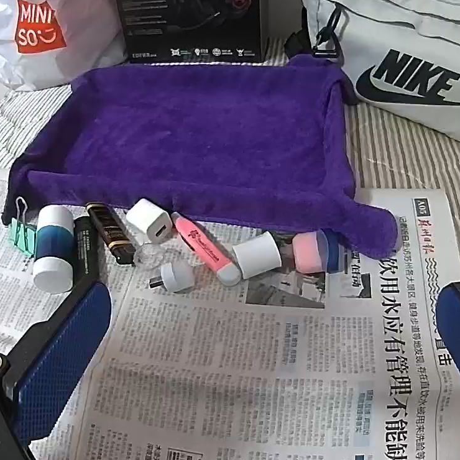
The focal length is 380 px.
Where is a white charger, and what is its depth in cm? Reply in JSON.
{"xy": [147, 217], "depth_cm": 30.8}
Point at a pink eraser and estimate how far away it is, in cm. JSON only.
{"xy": [309, 262], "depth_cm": 28.8}
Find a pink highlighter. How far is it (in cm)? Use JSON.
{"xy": [191, 234], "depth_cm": 31.2}
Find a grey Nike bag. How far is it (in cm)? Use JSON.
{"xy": [450, 40], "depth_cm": 34.6}
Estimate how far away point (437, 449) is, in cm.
18.8
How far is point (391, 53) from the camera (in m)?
0.38
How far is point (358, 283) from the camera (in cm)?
28.7
